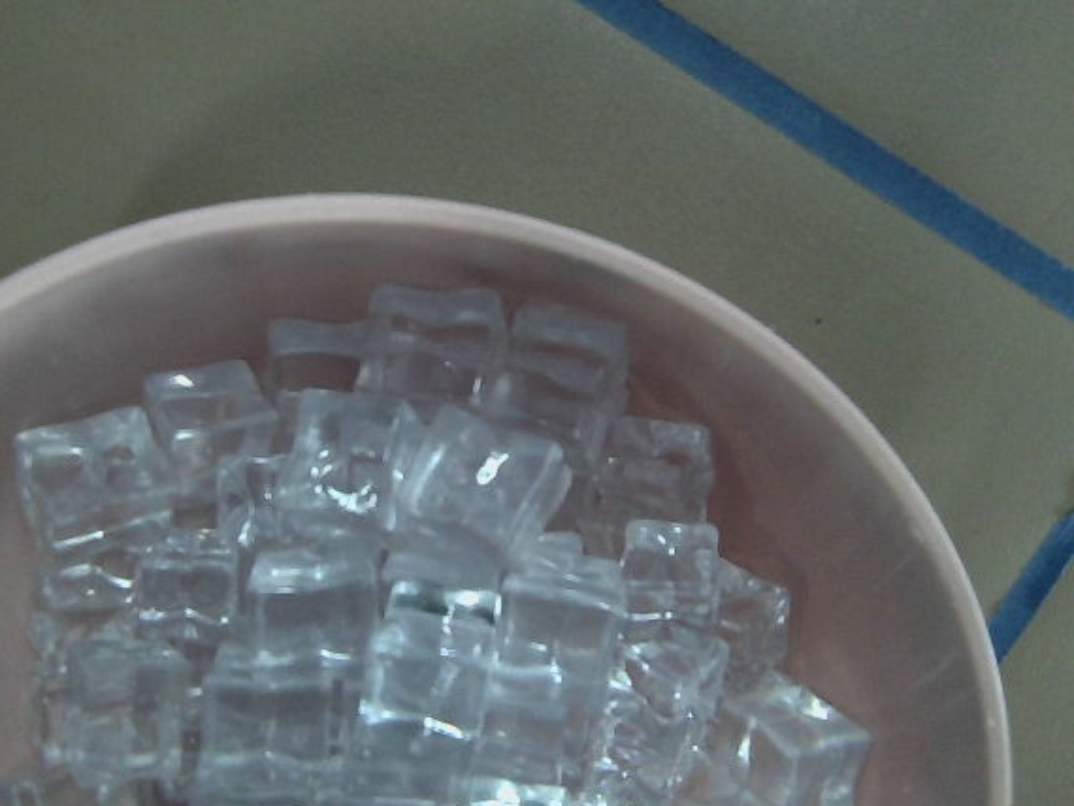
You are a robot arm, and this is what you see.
For a 60 mm opening, is the ice seen at (97, 479) narrow enough? (Y/N)
Y
What's the distance from my viewpoint to the pink bowl seen at (816, 507)?
The z-distance from the camera to the pink bowl seen at (816, 507) is 150 mm.
